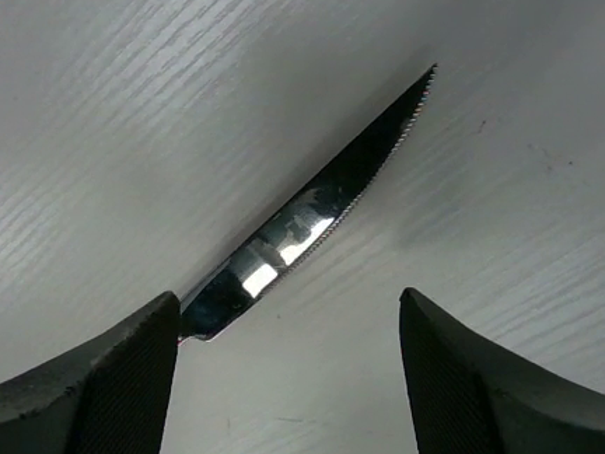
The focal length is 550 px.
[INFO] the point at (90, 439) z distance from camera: 8 cm
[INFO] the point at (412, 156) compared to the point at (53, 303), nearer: The point at (412, 156)
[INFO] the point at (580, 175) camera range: 15 cm
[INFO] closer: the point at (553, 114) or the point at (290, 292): The point at (553, 114)
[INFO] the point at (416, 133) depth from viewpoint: 15 cm
